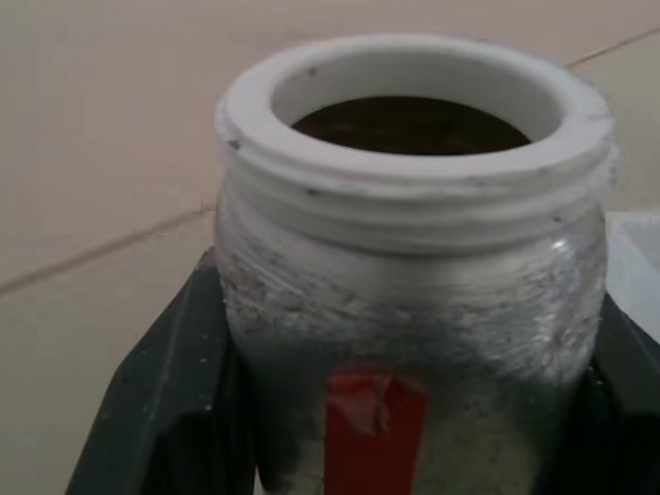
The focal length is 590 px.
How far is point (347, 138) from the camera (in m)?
0.075
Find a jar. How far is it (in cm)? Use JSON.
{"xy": [434, 269], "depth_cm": 5.3}
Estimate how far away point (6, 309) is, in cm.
19.9
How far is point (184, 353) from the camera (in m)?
0.064
